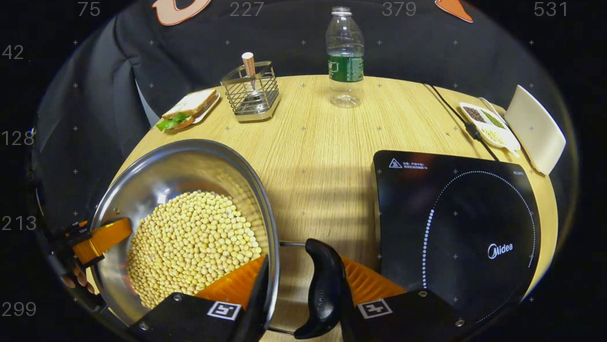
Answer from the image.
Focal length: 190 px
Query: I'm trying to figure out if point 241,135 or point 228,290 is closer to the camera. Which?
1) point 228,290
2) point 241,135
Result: 1
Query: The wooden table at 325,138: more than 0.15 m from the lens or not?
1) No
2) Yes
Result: 2
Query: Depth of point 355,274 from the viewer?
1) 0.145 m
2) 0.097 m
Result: 2
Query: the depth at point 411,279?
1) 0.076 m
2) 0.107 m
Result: 2
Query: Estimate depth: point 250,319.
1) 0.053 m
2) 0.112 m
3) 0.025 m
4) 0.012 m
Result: 1
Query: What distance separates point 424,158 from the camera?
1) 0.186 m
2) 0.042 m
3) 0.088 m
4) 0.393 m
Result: 1
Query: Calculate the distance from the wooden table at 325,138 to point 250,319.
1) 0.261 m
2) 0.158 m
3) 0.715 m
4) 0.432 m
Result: 1
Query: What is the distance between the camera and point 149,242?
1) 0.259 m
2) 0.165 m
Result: 2
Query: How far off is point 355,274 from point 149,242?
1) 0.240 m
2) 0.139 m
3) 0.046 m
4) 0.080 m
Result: 1
